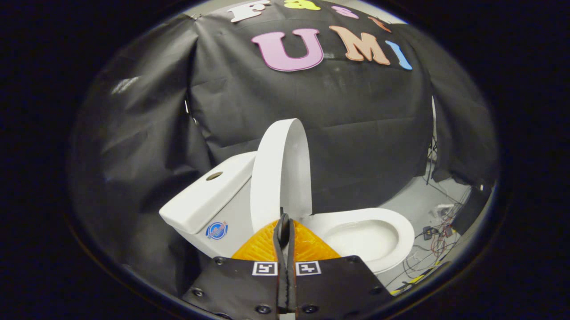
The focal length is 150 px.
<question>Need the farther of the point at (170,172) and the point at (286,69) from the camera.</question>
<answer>point at (286,69)</answer>
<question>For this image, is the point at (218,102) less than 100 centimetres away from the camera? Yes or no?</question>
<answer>Yes.</answer>
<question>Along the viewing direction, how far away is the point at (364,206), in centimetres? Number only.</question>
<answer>84.2</answer>
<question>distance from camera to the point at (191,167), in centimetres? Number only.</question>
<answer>44.9</answer>
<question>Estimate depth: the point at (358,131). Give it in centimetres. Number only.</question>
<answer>62.9</answer>
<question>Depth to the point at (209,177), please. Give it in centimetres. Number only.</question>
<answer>31.8</answer>
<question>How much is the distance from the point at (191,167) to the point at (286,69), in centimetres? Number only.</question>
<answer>60.5</answer>
